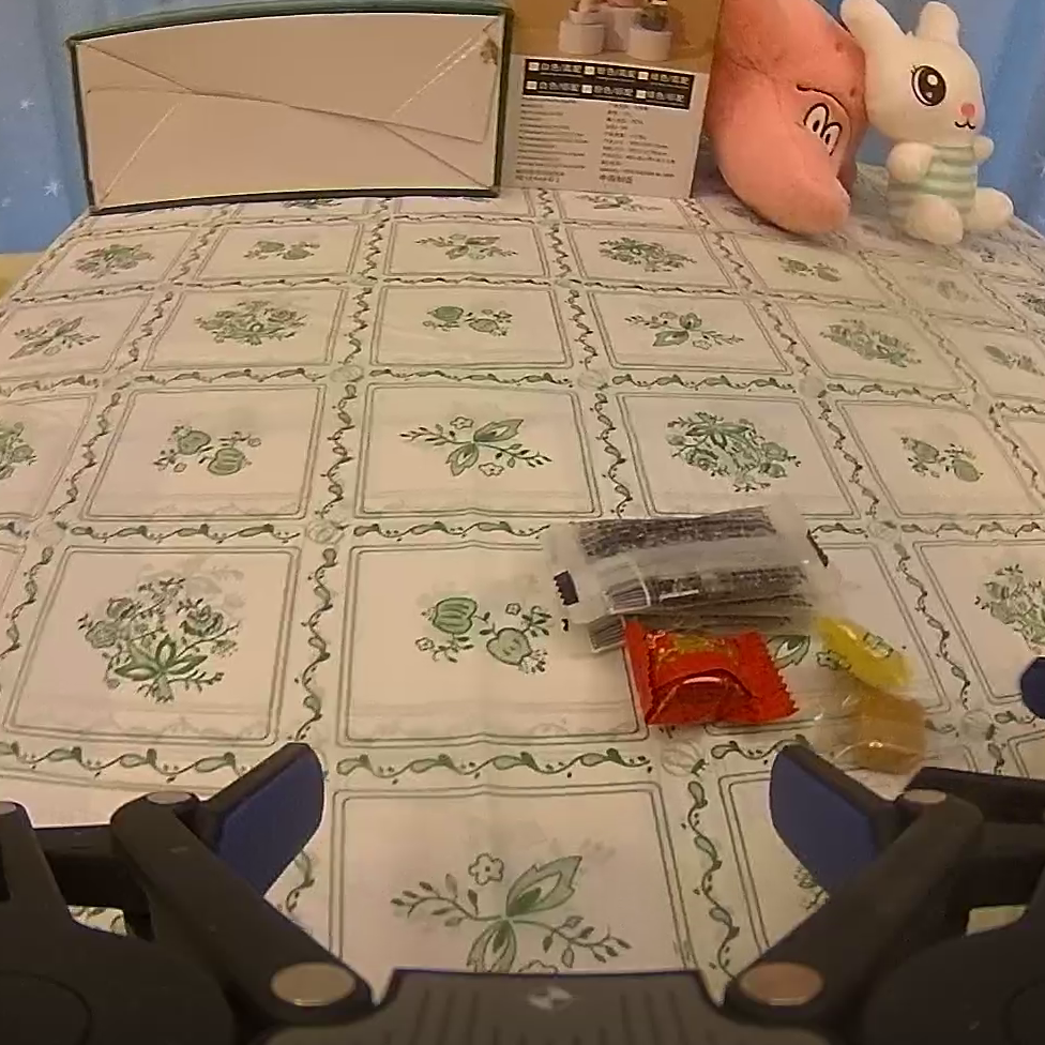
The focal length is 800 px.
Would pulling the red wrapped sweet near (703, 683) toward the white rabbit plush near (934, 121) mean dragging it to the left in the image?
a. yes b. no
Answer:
b
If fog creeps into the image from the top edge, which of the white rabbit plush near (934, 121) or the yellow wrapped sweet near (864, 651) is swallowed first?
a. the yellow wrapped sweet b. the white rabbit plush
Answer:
b
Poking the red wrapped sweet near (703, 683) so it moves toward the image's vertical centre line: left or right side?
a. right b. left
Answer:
a
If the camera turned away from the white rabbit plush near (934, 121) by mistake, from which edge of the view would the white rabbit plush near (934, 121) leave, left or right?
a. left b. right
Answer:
b
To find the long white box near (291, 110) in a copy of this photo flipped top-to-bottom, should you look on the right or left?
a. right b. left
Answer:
b
